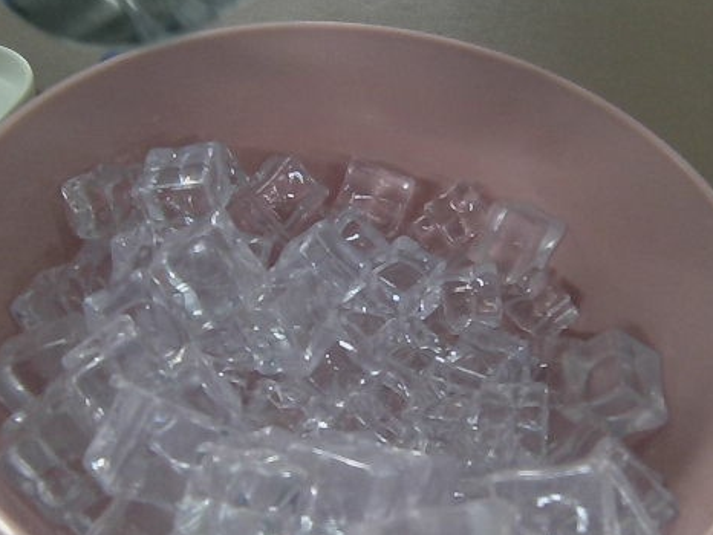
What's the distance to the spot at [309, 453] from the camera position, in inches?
approximately 6.5in
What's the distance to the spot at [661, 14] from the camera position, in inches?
approximately 17.4in
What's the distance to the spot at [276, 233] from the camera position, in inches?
approximately 9.1in
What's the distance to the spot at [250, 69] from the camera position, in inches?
approximately 9.1in
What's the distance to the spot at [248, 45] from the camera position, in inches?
approximately 8.9in
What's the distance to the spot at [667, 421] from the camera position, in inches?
approximately 7.7in
